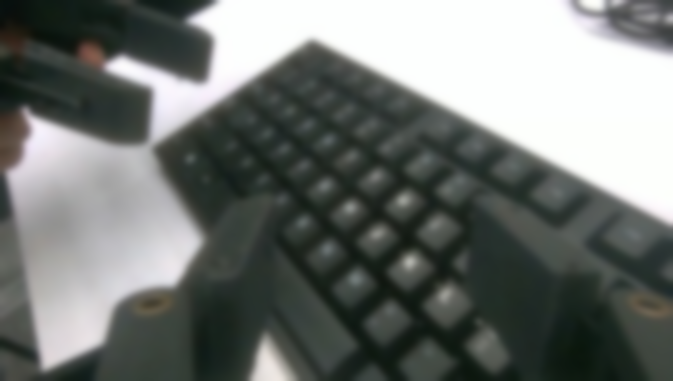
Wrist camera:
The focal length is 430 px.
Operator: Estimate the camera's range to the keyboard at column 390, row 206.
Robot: About 17.6 cm.
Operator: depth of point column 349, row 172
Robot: About 19.4 cm.
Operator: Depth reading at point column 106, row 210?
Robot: About 25.7 cm.
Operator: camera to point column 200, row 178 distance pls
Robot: About 22.5 cm.
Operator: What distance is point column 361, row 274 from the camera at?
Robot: About 15.9 cm.
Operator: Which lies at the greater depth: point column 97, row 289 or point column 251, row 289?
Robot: Point column 97, row 289.
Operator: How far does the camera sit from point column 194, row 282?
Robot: About 6.8 cm.
